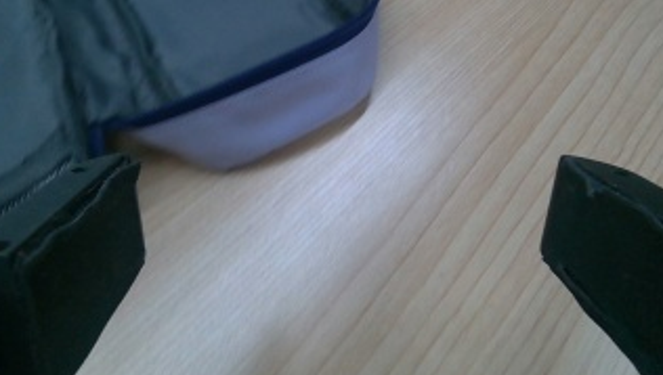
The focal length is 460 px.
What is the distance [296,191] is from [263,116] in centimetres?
3.5

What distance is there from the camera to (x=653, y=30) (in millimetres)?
235

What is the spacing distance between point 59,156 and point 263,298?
102 mm

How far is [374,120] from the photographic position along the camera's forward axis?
8.25 inches

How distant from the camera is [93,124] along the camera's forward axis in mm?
193

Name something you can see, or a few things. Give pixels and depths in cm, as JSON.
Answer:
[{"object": "pencil case", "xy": [185, 32], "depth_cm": 19.6}]

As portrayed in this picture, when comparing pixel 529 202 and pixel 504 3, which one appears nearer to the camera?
pixel 529 202

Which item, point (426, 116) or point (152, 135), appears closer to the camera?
point (152, 135)

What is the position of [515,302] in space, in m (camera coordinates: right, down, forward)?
(0.069, 0.044, 0.175)

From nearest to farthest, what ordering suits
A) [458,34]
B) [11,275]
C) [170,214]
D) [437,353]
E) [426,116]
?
1. [11,275]
2. [437,353]
3. [170,214]
4. [426,116]
5. [458,34]

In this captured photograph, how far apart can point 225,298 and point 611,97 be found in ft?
0.65

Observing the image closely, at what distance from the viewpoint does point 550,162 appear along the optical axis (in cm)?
20.2

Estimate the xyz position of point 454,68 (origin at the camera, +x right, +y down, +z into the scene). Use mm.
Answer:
(60, -58, 223)

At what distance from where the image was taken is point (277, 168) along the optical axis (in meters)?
0.20

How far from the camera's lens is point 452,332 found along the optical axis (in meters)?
0.17

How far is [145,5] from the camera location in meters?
0.21

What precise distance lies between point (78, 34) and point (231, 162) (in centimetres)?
10.4

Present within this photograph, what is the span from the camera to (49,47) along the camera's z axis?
0.20m
